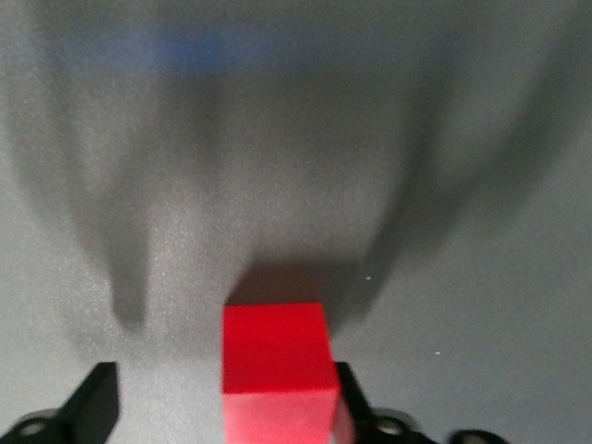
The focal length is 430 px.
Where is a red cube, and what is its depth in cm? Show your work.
Position in the image: (279, 374)
Endpoints: (223, 377), (336, 374)
Apparent size = sqrt((336 - 223)^2 + (377 - 374)^2) = 113 px
True size ≈ 3.4 cm
Depth = focal length * true size / apparent size = 430 * 3.4 / 113 = 12.9 cm
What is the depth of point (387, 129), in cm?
11.1
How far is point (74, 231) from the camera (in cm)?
13.0
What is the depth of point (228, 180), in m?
0.120
